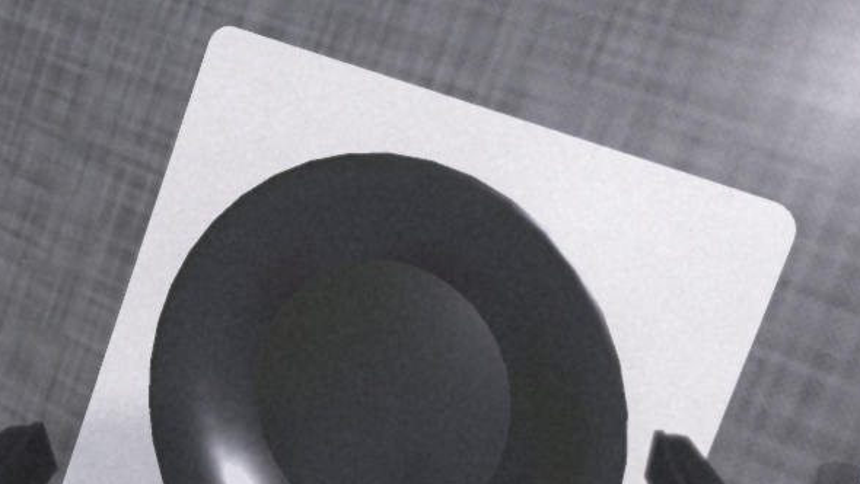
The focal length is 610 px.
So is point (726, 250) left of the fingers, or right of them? Hmm, right.
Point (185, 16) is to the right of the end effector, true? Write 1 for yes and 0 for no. 0
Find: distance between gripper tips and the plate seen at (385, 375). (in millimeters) That's about 134 mm.
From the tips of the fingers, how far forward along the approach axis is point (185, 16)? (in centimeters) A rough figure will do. 20 cm forward.
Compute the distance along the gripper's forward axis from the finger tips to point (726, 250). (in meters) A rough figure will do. 0.10 m from the fingertips.
